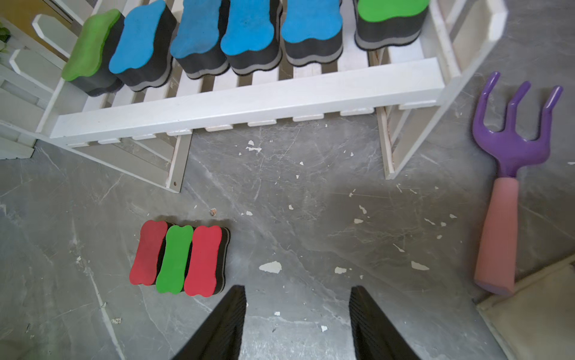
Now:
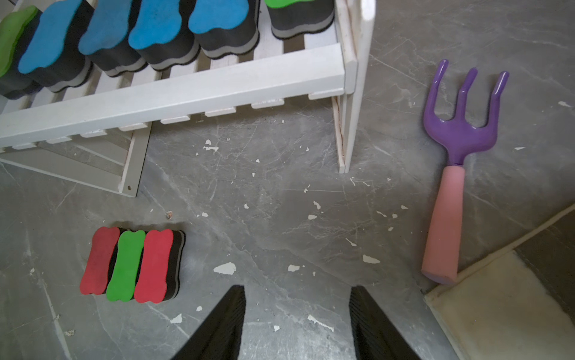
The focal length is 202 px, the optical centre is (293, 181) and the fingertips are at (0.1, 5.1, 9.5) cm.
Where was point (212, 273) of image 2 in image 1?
[258, 271]
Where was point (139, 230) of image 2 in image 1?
[186, 225]
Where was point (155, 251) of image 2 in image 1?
[204, 247]
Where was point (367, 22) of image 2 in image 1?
[492, 41]
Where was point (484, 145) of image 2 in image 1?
[537, 159]
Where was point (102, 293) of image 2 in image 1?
[151, 284]
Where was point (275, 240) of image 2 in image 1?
[320, 242]
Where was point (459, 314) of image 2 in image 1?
[514, 326]
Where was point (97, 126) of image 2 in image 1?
[185, 126]
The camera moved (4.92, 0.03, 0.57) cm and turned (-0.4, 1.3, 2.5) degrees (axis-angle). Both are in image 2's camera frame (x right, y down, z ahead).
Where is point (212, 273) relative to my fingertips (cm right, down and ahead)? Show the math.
Match in image 1: (258, 271)
Lens distortion: small
Without the rotation = (258, 271) rotated by (0.4, -1.3, -2.5) degrees = (257, 271)
Shift in x = 257 - 212 = 45 px
Pixels from centre = 257 - 293 = -36 px
Depth = (focal length * move right - pixels from centre * move ahead) / shift = (202 * 4.92 - (-36) * 0.57) / 45 = (993.84 - (-20.52)) / 45 = 1014.36 / 45 = 22.5 cm
Right of the camera ≈ -8.9 cm
Down from the camera ≈ 9.6 cm
Offset = (right, down, depth) - fingertips = (-8.9, 9.6, 22.5) - (0.1, 5.1, 9.5) = (-9.0, 4.5, 13.0) cm
Between the fingers? no
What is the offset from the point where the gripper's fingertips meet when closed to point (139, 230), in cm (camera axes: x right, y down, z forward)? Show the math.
Match in image 1: (186, 225)
Lens distortion: small
Without the rotation = (186, 225) rotated by (0.4, -1.3, -2.5) degrees = (182, 229)
Shift in x = 182 - 139 = 43 px
Pixels from centre = 182 - 293 = -111 px
Depth = (focal length * move right - pixels from centre * move ahead) / shift = (202 * 4.92 - (-111) * 0.57) / 43 = (993.84 - (-63.27)) / 43 = 1057.11 / 43 = 24.6 cm
Right of the camera ≈ -18.8 cm
Down from the camera ≈ 5.6 cm
Offset = (right, down, depth) - fingertips = (-18.8, 5.6, 24.6) - (0.1, 5.1, 9.5) = (-18.9, 0.5, 15.1) cm
Between the fingers? no
